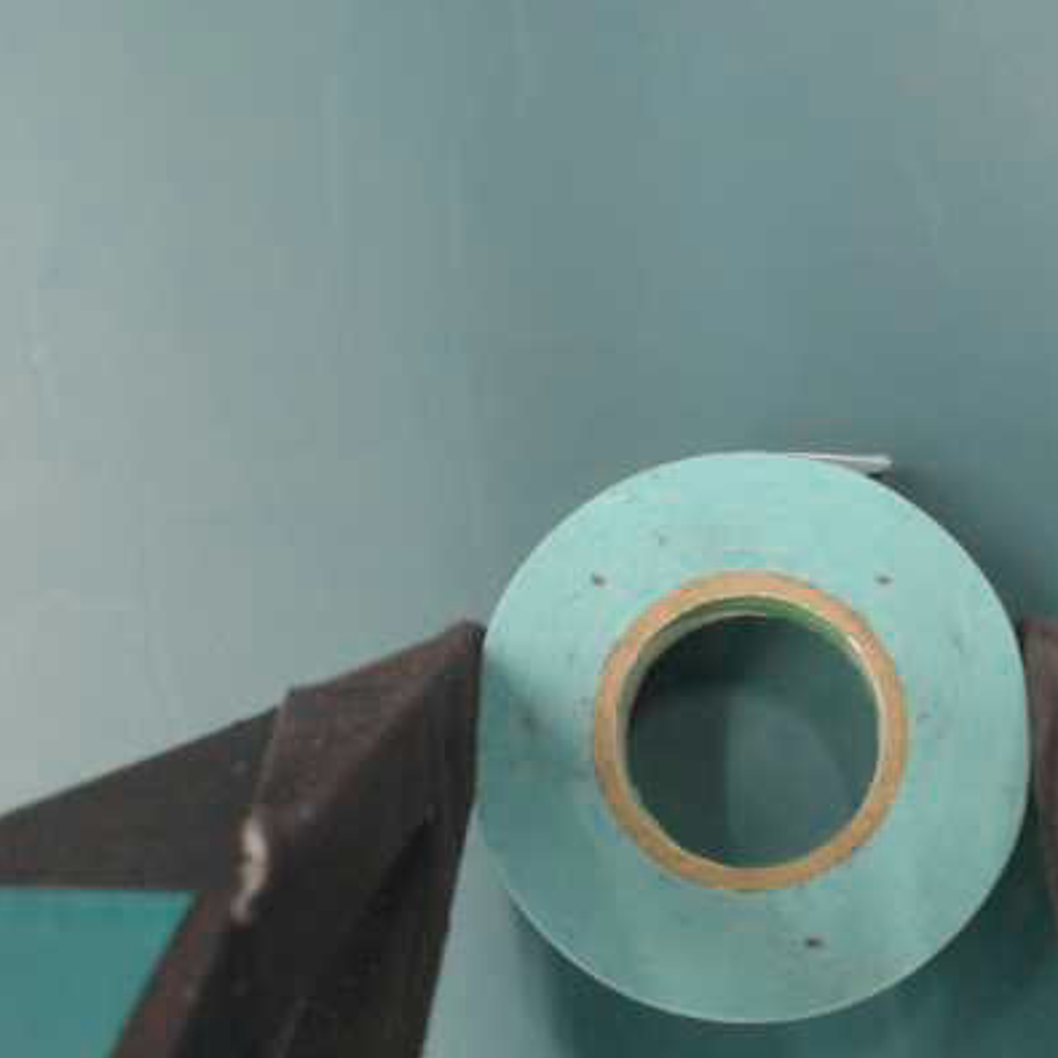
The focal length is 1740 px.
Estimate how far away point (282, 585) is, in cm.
17.9
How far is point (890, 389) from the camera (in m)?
0.178
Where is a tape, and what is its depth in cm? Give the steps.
Pixel: (713, 537)
Opposite edges: (741, 1022), (767, 457)
Apparent size = sqrt((767 - 741)^2 + (1022 - 457)^2) = 566 px
Actual size ≈ 5.2 cm
Depth = focal length * actual size / apparent size = 1740 * 5.2 / 566 = 16.0 cm
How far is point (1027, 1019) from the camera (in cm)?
16.7
